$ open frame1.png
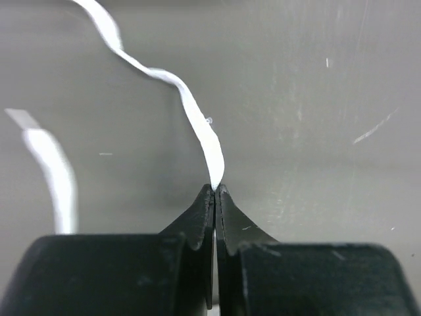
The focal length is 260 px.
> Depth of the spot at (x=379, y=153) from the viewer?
Around 16.3 centimeters
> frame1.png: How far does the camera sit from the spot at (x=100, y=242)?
Around 3.4 centimeters
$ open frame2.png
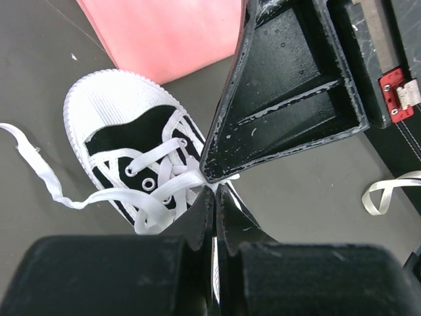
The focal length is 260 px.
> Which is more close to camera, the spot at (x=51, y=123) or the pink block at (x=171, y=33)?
The spot at (x=51, y=123)
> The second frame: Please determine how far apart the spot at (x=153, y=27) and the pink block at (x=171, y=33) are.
Around 1.7 centimeters
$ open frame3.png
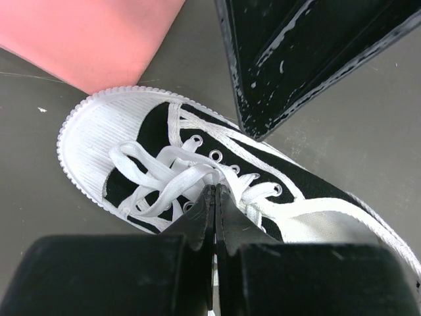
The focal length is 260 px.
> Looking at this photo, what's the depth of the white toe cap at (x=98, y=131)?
Around 16.2 centimeters
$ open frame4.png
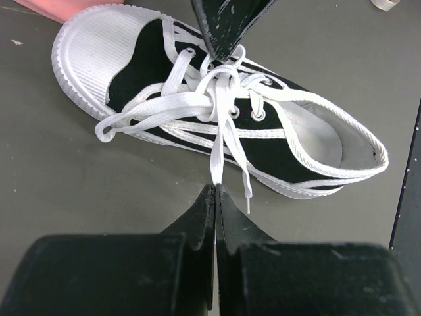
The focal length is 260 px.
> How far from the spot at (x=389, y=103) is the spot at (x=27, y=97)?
Around 36.3 centimeters
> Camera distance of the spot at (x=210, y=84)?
Around 15.2 centimeters
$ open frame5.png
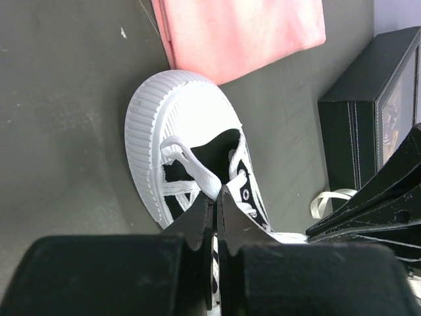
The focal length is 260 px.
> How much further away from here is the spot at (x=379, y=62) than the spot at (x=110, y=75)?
Around 27.6 centimeters
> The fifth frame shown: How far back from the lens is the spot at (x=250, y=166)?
Around 20.6 centimeters
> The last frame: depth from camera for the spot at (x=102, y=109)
Around 15.9 centimeters
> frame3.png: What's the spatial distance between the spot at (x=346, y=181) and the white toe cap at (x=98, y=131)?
Around 20.4 centimeters
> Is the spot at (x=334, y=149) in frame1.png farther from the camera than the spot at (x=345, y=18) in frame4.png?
No
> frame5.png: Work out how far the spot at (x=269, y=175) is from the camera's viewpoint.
Around 31.2 centimeters
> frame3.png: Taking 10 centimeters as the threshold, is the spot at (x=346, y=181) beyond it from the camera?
Yes
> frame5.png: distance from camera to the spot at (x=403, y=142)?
Around 15.9 centimeters
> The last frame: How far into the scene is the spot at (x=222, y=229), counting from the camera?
Around 8.6 centimeters
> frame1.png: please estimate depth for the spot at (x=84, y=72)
Around 15.8 centimeters
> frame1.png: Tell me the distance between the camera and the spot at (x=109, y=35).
Around 15.2 centimeters
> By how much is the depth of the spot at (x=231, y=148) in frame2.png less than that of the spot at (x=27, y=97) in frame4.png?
5.8 centimeters
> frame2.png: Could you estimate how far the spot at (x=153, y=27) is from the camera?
Around 24.1 centimeters
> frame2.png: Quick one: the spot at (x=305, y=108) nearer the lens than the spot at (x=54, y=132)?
Yes
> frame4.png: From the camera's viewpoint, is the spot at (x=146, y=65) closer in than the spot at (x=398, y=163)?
Yes
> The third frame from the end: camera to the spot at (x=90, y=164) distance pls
Around 15.9 centimeters
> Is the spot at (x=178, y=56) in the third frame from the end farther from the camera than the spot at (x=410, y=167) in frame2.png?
No
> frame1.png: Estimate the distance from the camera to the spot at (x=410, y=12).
Around 14.6 centimeters
